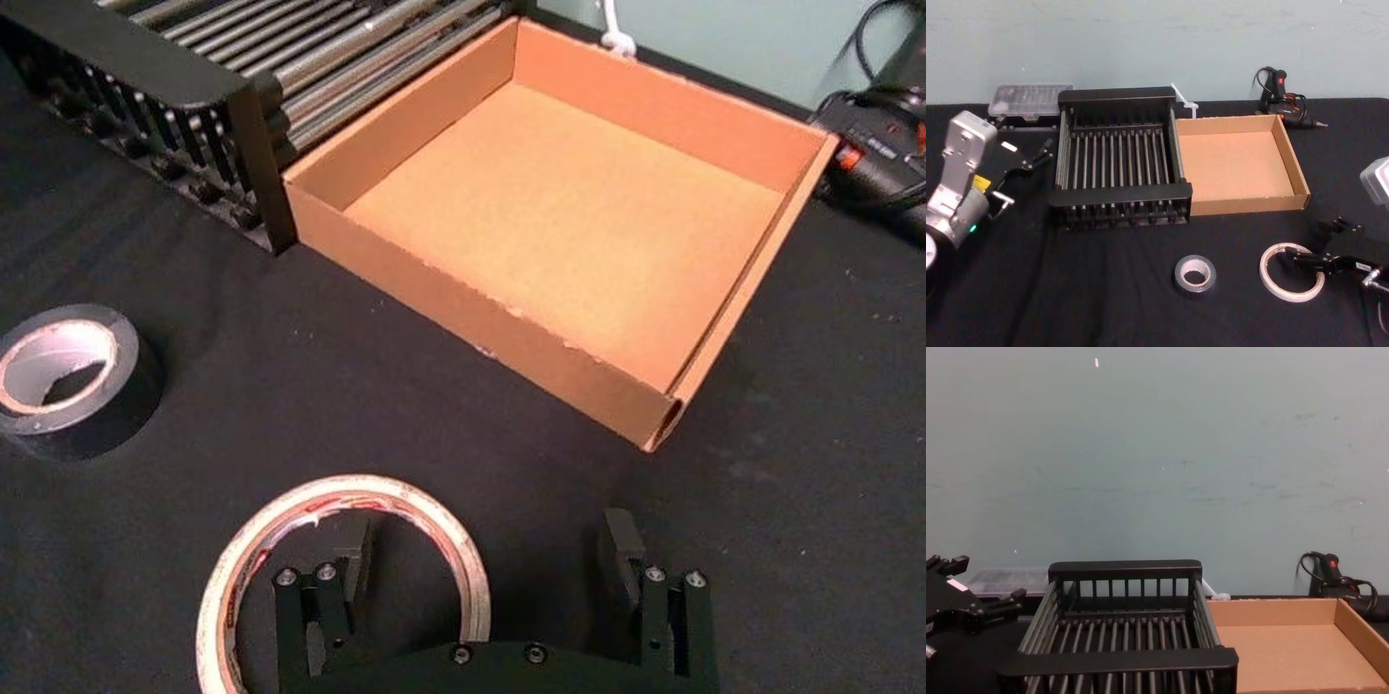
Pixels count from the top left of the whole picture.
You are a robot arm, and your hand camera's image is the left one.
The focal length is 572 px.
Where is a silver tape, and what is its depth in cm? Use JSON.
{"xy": [111, 399], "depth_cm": 20.9}
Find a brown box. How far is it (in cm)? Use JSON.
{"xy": [465, 311], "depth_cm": 23.8}
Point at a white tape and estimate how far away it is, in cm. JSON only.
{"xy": [342, 496], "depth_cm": 21.0}
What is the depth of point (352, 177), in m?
0.292
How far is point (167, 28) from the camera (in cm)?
37.9
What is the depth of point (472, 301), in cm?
23.0
